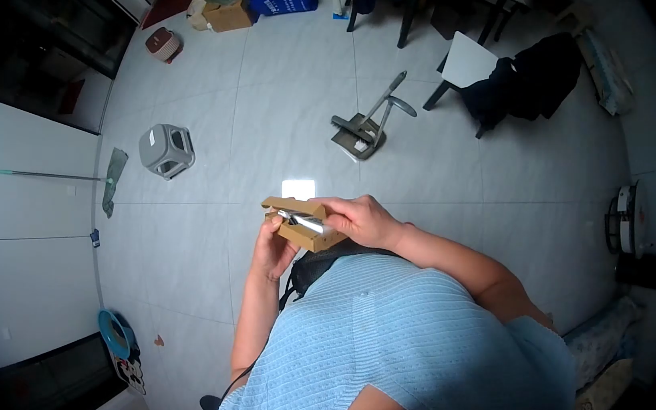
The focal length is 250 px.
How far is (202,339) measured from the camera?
56.98 inches

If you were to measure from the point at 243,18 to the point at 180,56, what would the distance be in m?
0.632

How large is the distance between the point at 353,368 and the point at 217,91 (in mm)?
1796

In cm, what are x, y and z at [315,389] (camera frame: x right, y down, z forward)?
(-1.1, 18.2, 19.2)

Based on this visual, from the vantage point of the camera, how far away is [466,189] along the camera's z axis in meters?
1.343

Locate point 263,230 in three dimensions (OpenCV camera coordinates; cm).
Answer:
(-9.8, 3.9, 36.7)

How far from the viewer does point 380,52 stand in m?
1.439

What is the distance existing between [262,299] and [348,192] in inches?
42.67

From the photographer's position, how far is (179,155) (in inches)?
51.93

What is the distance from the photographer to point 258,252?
379 millimetres

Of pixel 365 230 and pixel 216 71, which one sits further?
pixel 216 71

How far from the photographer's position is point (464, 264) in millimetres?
325

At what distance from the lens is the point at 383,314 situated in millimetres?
256

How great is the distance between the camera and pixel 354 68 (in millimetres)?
1439

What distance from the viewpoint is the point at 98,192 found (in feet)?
5.248

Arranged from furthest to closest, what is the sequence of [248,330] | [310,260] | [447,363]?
[310,260], [248,330], [447,363]

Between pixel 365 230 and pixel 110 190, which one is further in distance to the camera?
pixel 110 190

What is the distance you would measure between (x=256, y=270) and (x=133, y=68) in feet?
8.232

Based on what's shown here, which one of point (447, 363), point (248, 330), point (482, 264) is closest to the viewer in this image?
point (447, 363)

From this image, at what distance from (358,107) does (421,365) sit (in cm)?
144.1

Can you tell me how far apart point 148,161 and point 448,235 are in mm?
1900

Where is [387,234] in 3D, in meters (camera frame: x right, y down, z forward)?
(0.086, 0.043, 0.348)

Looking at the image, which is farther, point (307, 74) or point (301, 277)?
point (307, 74)
